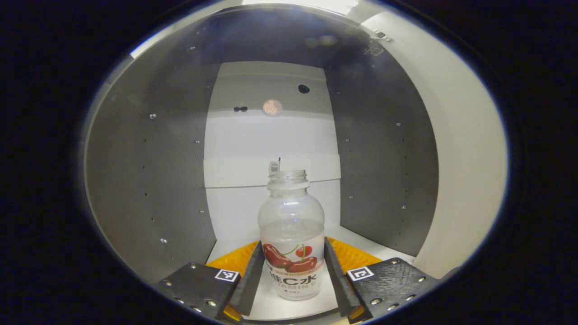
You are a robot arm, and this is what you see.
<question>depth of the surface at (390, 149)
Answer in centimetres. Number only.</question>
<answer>21.9</answer>
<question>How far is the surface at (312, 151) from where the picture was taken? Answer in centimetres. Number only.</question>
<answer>38.2</answer>
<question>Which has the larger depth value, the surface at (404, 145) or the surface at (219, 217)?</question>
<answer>surface at (219, 217)</answer>
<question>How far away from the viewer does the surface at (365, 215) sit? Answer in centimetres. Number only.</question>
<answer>28.8</answer>
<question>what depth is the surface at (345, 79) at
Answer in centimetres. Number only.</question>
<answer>31.2</answer>
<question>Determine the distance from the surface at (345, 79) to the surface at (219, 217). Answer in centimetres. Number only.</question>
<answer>53.4</answer>
